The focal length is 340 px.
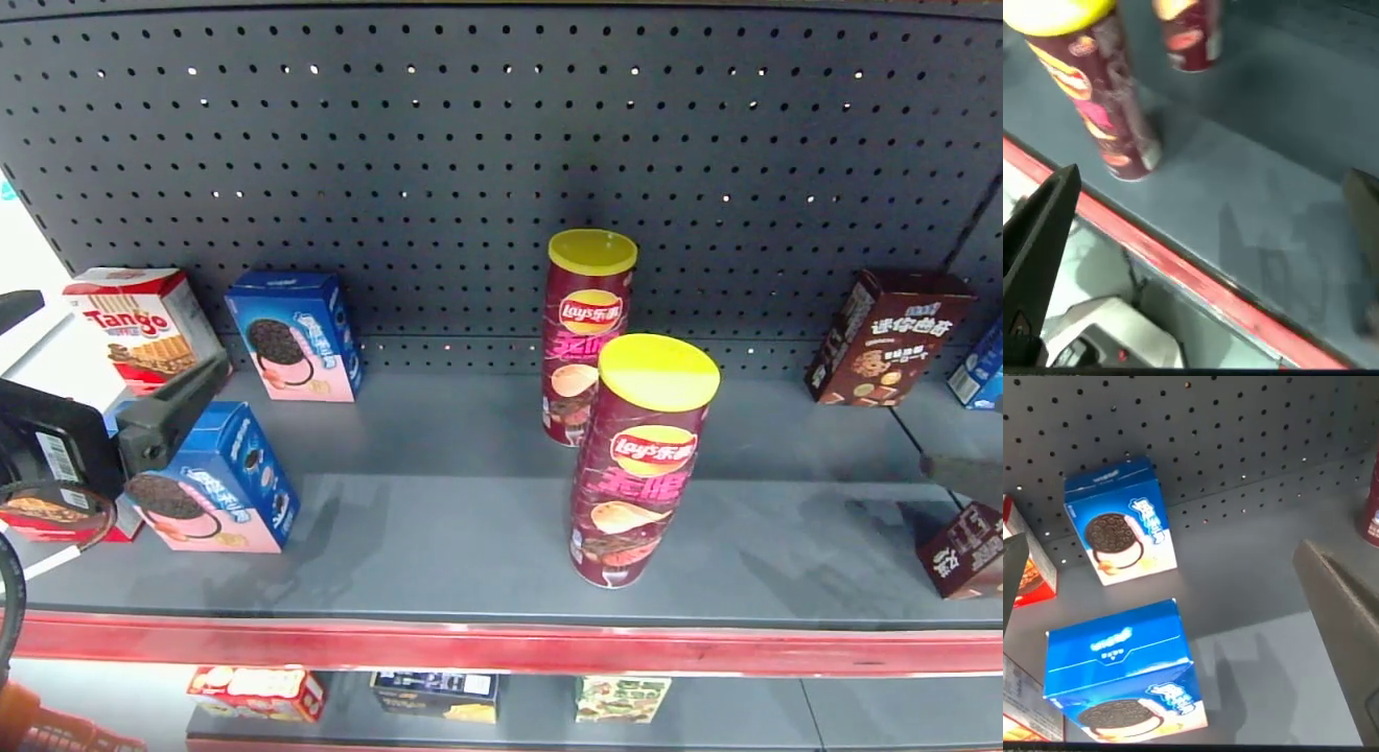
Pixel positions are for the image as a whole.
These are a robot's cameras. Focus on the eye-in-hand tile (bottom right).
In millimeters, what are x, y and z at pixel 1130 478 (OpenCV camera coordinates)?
(-63, -87, 346)

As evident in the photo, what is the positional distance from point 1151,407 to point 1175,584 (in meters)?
0.202

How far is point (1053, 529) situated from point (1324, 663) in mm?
339

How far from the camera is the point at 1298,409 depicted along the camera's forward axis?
391 mm

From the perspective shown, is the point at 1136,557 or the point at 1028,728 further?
the point at 1136,557

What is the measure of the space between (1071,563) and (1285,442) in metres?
0.314

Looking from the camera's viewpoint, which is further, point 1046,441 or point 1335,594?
point 1046,441

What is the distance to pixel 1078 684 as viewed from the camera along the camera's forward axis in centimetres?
20.0

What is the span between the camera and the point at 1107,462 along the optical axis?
14.74 inches

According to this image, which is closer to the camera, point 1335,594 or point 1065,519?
point 1335,594

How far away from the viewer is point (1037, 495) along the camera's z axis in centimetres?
37.8

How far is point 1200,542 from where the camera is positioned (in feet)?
1.536

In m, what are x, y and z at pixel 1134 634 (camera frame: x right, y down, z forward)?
(-0.037, 0.045, 0.216)

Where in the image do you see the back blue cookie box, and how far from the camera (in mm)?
(1117, 533), 378 mm

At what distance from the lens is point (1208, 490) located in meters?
0.437

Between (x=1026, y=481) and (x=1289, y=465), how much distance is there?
1.028 feet

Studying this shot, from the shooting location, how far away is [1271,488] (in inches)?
18.04

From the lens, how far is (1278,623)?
1.233 ft
